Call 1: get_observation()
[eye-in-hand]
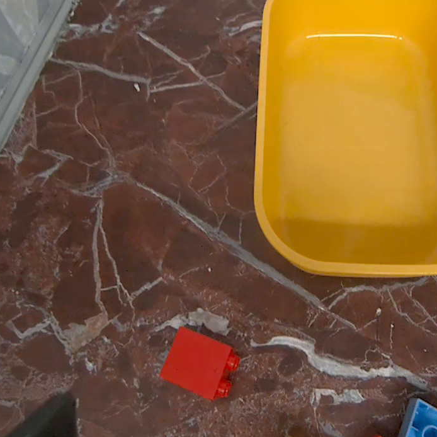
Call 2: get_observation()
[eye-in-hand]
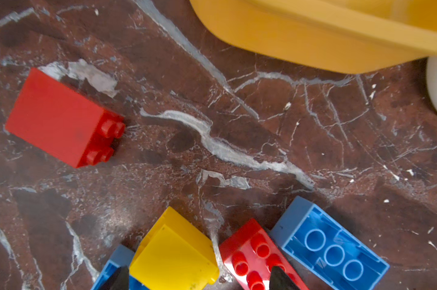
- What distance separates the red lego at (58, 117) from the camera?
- 10.0 cm.
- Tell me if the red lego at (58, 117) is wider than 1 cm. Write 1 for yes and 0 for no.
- 1
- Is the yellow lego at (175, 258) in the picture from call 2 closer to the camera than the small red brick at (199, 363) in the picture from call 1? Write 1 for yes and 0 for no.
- 1
